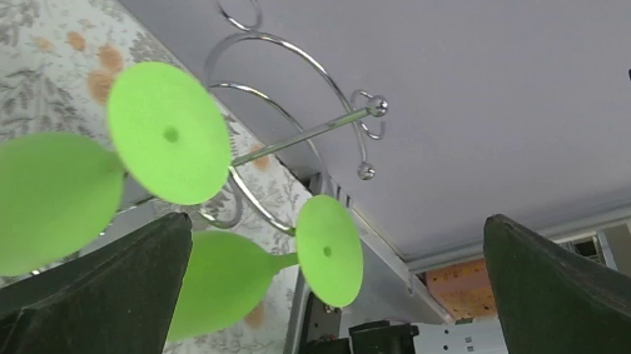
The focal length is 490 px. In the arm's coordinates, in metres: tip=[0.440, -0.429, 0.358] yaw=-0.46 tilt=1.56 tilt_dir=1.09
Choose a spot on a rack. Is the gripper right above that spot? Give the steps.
Rack: at (318, 126)
Going straight down, the gripper lands: left of the image
Gap right in the image: about 0.089 m
Gap up in the image: about 0.145 m
Image right, in the arm's axes = (cos(yaw), sin(yaw)) = (cos(-0.46), sin(-0.46)) = (0.896, -0.444)
Image up, in the arm's axes = (-sin(yaw), cos(yaw)) = (0.444, 0.896)
Move = gap right * image right + gap up * image up = 0.089 * (0.896, -0.444) + 0.145 * (0.444, 0.896) = (0.144, 0.090) m
New position = tip + move = (0.440, -0.429) + (0.144, 0.090) = (0.584, -0.339) m
Distance to move = sqrt(0.144^2 + 0.090^2) = 0.170 m
Lined up (within 0.02 m)? 0.170 >= 0.02, so no
